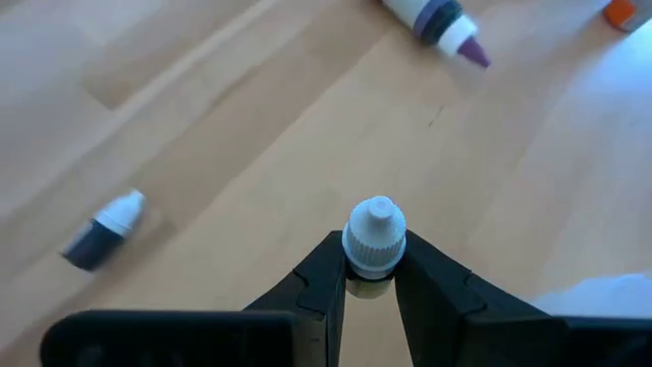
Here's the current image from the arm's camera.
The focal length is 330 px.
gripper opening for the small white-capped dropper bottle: 1.7 cm.
